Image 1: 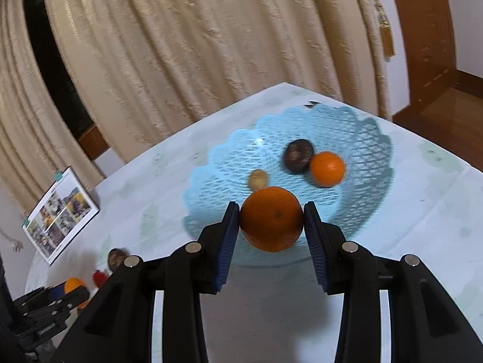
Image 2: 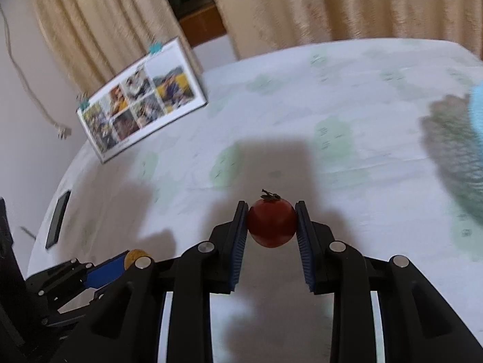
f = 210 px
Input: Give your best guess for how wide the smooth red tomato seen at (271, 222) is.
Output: roughly 0.029m
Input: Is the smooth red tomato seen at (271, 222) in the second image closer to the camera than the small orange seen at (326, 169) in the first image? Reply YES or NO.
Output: YES
